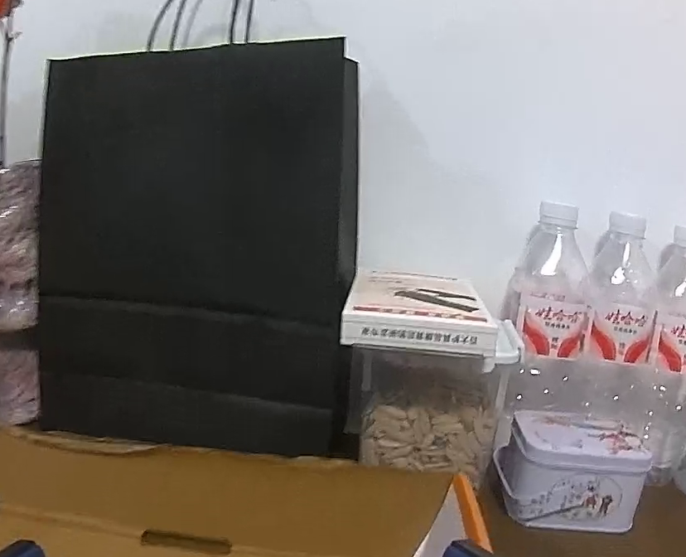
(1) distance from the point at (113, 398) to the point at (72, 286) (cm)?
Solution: 9.8
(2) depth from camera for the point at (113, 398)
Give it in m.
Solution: 0.473
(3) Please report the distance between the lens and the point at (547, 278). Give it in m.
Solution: 0.485
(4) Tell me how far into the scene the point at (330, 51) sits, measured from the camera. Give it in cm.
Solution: 40.2
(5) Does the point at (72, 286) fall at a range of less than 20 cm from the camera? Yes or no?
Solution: no
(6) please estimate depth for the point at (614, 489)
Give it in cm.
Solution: 40.6
